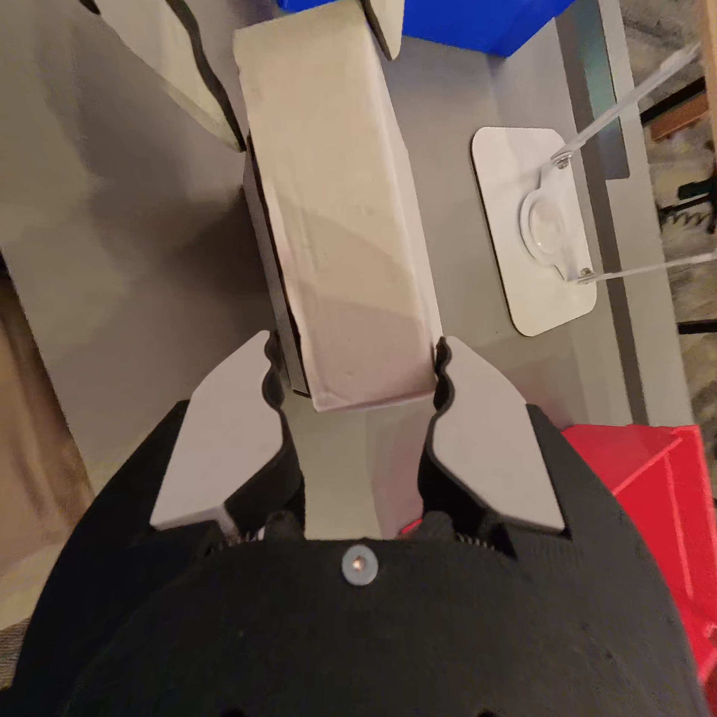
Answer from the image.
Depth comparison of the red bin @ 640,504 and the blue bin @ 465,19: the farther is the red bin.
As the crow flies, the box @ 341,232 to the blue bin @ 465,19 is 32.0 centimetres.
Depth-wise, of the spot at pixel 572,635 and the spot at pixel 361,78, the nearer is the spot at pixel 572,635.
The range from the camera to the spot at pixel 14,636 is 25.7 centimetres.
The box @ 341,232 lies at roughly 11.8 centimetres from the camera.
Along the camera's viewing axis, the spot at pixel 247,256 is 21.3 centimetres out.
